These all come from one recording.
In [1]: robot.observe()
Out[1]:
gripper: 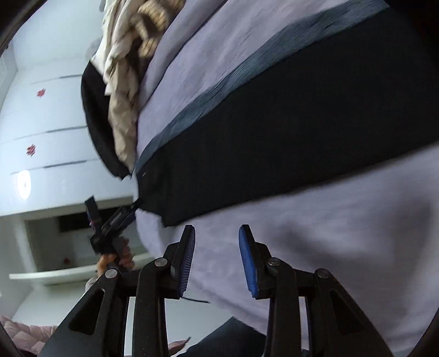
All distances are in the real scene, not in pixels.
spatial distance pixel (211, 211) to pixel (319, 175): 16.7 centimeters
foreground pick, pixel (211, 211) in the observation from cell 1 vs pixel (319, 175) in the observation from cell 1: Pixel (319, 175) in the observation from cell 1
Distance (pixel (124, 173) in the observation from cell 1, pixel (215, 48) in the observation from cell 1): 61.2 centimeters
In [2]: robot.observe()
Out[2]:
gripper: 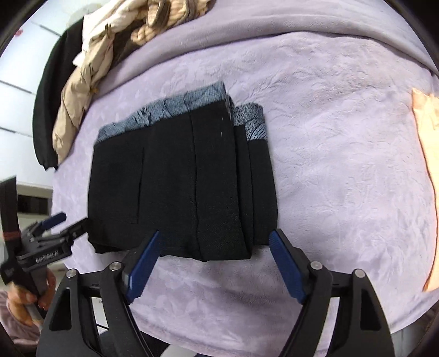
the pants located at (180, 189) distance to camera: 17.0 centimeters
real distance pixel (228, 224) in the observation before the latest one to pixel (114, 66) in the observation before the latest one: 51.9 centimeters
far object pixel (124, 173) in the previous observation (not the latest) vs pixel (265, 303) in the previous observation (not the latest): Pixel (124, 173) in the previous observation (not the latest)
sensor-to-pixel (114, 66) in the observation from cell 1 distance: 32.7 centimeters
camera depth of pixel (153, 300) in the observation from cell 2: 21.4 centimeters
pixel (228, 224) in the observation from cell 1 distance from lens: 23.6 centimeters
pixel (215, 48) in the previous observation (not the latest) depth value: 20.2 centimeters
